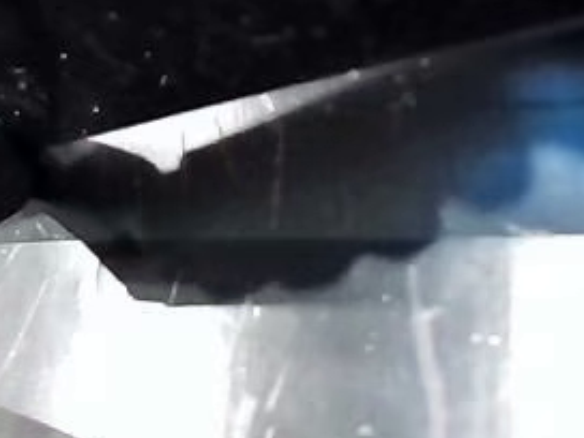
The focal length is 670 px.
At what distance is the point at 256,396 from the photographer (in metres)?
0.098

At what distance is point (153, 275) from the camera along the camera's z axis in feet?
0.385

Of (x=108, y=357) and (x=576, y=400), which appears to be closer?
(x=576, y=400)

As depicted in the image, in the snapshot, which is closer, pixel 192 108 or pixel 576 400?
pixel 576 400

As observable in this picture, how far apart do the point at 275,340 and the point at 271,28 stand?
0.046 metres

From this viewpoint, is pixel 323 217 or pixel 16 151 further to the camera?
pixel 16 151

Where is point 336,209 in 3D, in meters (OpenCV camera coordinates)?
(0.006, -0.001, 0.101)

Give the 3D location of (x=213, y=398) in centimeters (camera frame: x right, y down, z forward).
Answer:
(-1.2, 2.7, 10.2)

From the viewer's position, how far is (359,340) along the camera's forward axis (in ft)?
0.304

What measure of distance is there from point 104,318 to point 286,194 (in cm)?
4.1

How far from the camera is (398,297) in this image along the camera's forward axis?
0.301 ft

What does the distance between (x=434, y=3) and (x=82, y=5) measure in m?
0.054

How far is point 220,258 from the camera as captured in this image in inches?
4.35

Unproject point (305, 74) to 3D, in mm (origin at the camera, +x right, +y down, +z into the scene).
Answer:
(2, -23, 108)

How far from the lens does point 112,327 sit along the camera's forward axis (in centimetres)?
11.8

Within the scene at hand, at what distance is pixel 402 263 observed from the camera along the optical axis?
3.66 inches

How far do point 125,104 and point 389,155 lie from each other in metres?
0.050

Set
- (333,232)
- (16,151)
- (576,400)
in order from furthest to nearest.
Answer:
(16,151), (333,232), (576,400)

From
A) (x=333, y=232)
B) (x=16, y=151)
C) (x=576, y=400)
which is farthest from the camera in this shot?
(x=16, y=151)

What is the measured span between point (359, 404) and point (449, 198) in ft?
0.095

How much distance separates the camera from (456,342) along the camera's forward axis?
86 mm

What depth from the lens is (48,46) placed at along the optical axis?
0.115m
